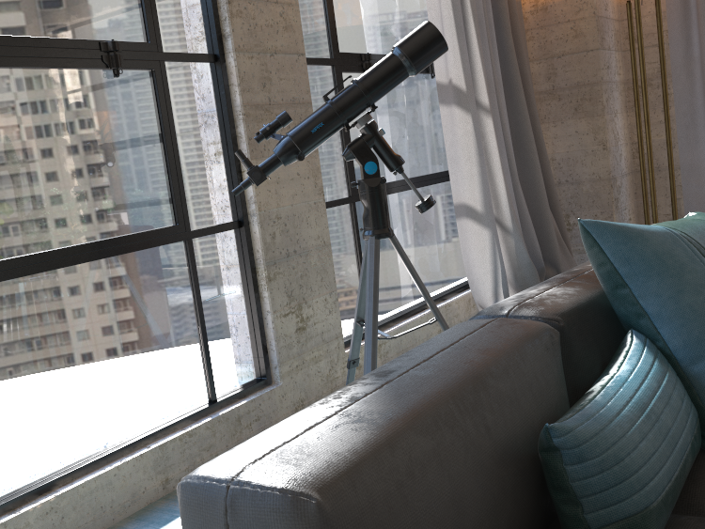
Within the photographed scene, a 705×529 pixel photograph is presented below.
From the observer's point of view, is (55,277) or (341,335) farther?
(341,335)

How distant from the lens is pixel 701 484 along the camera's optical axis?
1.48 m

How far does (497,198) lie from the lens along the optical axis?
447 centimetres

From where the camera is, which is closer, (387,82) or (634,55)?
(387,82)

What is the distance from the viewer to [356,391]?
1.18 metres

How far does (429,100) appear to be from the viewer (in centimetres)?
452

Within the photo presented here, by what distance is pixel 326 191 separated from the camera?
367cm

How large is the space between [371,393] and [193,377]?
1887 mm

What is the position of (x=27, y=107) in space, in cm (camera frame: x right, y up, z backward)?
(-95, 46, -241)

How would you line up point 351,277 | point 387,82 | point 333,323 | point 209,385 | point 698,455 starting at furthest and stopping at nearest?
point 351,277 → point 333,323 → point 209,385 → point 387,82 → point 698,455

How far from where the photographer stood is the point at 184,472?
2.79 m

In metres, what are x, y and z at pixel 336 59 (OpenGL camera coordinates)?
(-0.07, 0.92, -3.76)

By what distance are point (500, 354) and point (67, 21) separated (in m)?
1.87

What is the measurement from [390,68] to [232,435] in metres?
1.40

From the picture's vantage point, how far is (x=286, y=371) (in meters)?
3.27

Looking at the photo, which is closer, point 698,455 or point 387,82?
point 698,455

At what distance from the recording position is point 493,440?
1175 millimetres

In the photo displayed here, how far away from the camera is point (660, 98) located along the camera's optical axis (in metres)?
5.49

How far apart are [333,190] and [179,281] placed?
104 centimetres

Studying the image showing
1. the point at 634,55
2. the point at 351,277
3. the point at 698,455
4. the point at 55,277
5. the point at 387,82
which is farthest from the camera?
the point at 634,55

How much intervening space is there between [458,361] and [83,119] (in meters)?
1.74

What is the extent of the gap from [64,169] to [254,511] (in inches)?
74.0

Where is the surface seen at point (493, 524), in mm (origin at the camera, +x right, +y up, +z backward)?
(190, -350, -1128)
